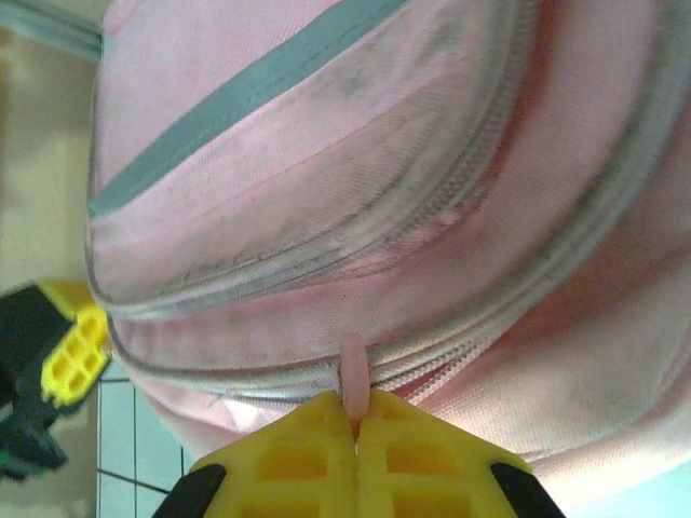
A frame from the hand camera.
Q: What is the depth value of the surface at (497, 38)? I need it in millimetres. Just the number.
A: 117
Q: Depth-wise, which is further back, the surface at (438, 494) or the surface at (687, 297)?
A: surface at (687, 297)
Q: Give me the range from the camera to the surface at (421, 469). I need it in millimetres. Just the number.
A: 72
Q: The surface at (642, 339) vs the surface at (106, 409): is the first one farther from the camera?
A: No
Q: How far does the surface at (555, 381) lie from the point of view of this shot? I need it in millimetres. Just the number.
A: 105
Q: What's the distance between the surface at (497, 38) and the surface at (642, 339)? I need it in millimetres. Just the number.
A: 87
